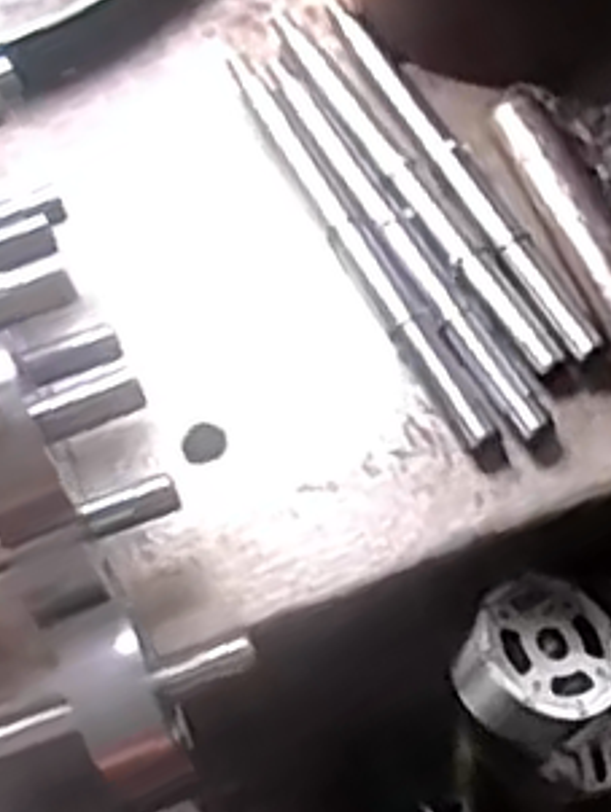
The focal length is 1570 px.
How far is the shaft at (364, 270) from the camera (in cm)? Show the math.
Edges: (231, 58), (490, 448)
Actual span ~ 15.0 cm
Apparent span = sqrt((490 - 231)**2 + (448 - 58)**2) = 468 px
Distance from the camera = focal length * actual span / apparent span = 1570 * 15.0 / 468 = 50.3 cm
